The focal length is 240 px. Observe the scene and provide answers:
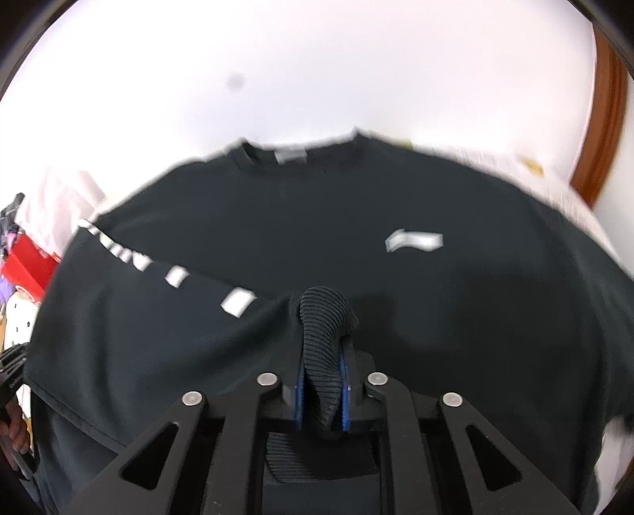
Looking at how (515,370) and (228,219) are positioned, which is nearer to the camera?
(515,370)

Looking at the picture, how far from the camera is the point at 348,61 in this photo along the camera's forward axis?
0.229 m

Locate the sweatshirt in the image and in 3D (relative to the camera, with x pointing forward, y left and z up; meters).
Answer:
(317, 222), at (0.210, 0.003, 0.044)

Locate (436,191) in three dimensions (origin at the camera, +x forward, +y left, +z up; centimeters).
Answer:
(22.2, -11.8, 8.2)

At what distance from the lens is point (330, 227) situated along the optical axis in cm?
20.5

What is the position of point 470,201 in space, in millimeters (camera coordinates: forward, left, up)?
(208, -151, 72)

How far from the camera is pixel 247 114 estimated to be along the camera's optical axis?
0.972 feet

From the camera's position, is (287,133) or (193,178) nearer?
(193,178)

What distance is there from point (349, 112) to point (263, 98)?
12.4 cm

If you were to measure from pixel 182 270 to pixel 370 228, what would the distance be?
16.6 cm

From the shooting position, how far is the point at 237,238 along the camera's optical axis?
0.679ft

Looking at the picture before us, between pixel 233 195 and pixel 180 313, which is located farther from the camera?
pixel 233 195

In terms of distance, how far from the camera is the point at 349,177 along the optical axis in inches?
9.76

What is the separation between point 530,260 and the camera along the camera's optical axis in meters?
0.156

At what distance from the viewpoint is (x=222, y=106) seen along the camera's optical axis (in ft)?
0.927

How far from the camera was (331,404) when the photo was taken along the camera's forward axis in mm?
82

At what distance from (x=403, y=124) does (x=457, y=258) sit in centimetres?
23.9

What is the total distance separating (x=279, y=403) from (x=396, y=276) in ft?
0.408
